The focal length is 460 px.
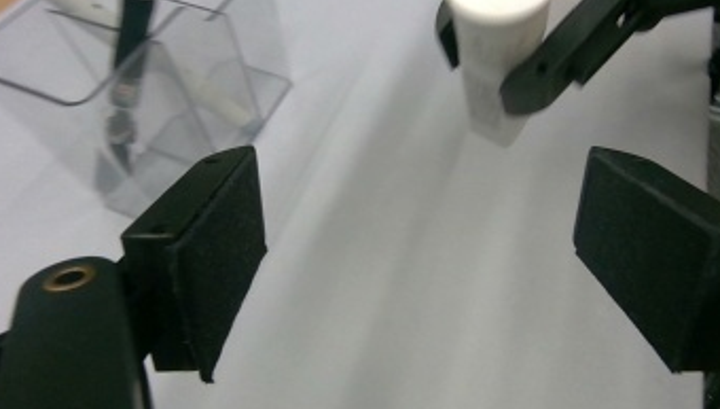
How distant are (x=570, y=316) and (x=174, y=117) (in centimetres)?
20.7

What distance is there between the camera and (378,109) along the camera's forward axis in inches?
11.47

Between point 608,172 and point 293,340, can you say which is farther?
point 293,340

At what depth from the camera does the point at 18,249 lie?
10.07 inches

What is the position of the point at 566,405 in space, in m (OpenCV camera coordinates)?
(0.091, 0.088, 0.197)

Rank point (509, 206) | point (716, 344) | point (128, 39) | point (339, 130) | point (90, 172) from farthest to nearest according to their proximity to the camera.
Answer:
point (339, 130) → point (509, 206) → point (90, 172) → point (128, 39) → point (716, 344)

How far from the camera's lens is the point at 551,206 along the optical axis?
0.25 metres

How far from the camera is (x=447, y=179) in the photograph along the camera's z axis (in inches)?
10.29

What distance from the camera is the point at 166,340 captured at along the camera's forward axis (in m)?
0.08

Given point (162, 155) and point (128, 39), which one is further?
point (162, 155)

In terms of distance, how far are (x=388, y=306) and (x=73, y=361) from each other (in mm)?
178

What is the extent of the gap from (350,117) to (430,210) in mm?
83

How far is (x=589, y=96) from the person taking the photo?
0.29 meters

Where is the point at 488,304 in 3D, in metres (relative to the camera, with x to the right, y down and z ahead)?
(0.063, 0.049, 0.223)

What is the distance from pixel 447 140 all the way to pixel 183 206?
214mm

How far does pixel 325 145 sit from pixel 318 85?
5.0 cm

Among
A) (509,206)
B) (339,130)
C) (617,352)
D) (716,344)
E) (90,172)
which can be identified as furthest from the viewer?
(339,130)

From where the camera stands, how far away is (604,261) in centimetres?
9.6

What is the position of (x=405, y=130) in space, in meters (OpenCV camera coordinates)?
(0.028, -0.046, 0.281)

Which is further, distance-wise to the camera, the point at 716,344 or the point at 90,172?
the point at 90,172

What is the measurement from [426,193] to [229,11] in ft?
0.45

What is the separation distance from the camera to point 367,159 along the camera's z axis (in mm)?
271

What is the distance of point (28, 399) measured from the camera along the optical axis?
5.3 centimetres
